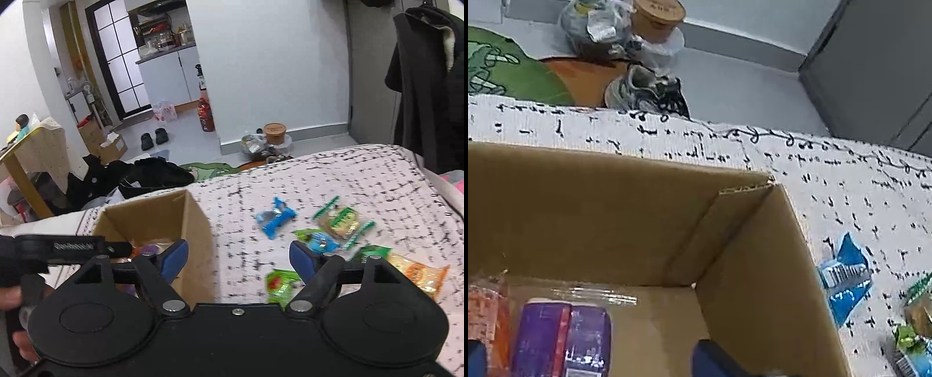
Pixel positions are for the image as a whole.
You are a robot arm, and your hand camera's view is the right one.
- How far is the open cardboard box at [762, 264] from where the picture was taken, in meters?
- 0.243 m
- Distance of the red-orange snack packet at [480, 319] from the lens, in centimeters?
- 21.0 cm
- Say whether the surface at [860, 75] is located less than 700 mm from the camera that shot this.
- no
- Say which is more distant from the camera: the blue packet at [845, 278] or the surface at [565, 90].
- the surface at [565, 90]
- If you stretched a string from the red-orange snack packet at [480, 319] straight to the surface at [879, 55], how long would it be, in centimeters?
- 134.5 cm
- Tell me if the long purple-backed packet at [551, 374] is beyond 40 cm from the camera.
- no
